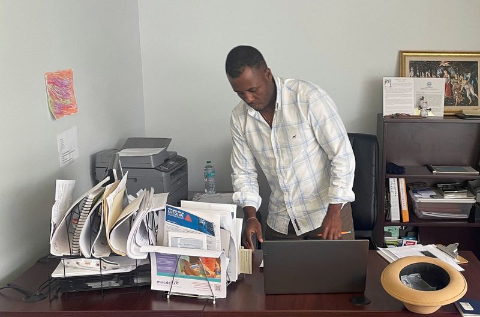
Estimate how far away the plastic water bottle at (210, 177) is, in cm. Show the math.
Edge pixels: (209, 160), (210, 194)
True size ≈ 22.4 cm
Size in pixels = √((210 - 209)² + (194 - 160)²) = 34 px
Focal length ≈ 500 px
Depth = focal length · true size / size in pixels = 500 · 22.4 / 34 = 329.4 cm
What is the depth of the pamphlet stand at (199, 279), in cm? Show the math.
Edge pixels: (168, 281), (227, 281)
True size ≈ 18.9 cm
Size in pixels = 227 - 168 = 59 px
Depth = focal length · true size / size in pixels = 500 · 18.9 / 59 = 160.2 cm
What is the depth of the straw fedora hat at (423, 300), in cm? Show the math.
Edge pixels: (381, 285), (467, 285)
True size ≈ 26.3 cm
Size in pixels = 467 - 381 = 86 px
Depth = focal length · true size / size in pixels = 500 · 26.3 / 86 = 152.9 cm
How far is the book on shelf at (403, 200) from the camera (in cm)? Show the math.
Edge pixels: (401, 178), (405, 222)
True size ≈ 28.1 cm
Size in pixels = √((405 - 401)² + (222 - 178)²) = 44 px
Depth = focal length · true size / size in pixels = 500 · 28.1 / 44 = 319.3 cm
